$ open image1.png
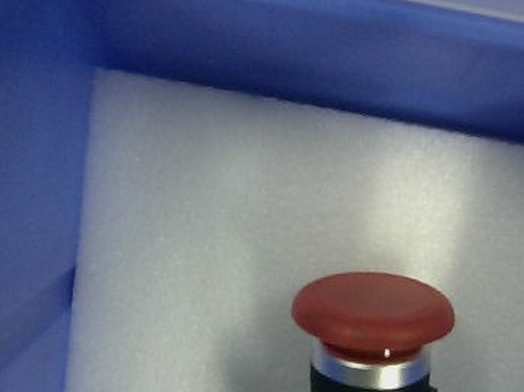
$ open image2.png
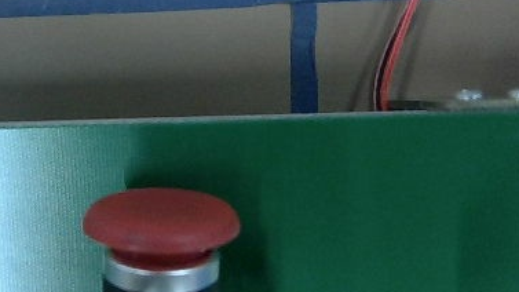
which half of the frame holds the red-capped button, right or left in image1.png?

right

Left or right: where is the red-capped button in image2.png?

left

